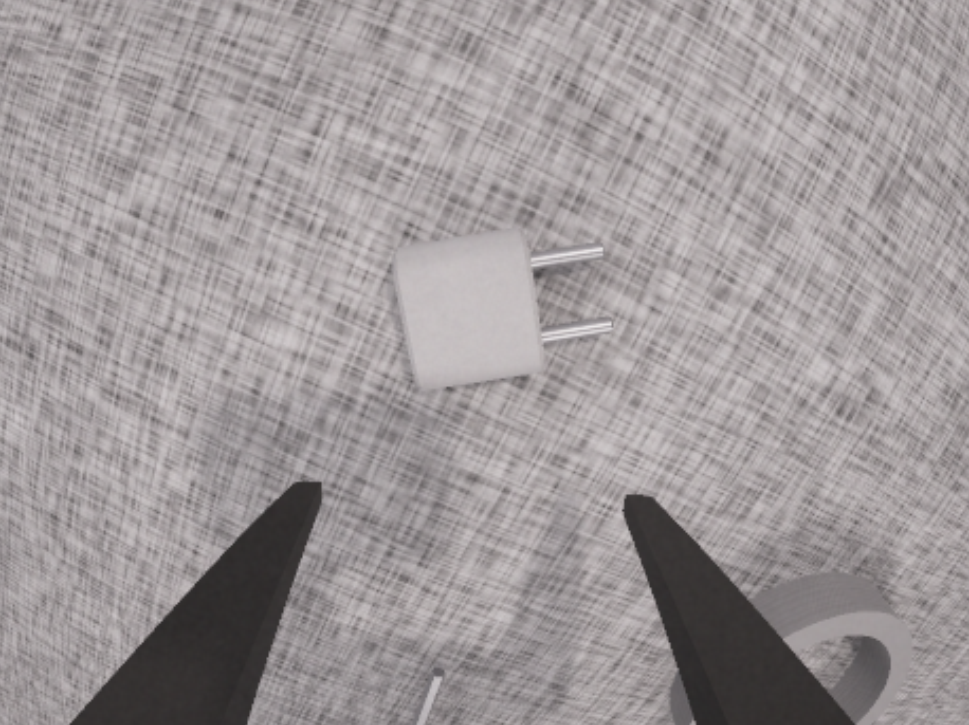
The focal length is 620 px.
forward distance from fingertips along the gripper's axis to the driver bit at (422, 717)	3.7 centimeters
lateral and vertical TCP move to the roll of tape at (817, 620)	right by 11.4 centimeters; down by 6.6 centimeters
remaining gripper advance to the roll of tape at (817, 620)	2.0 centimeters
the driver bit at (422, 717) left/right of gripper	left
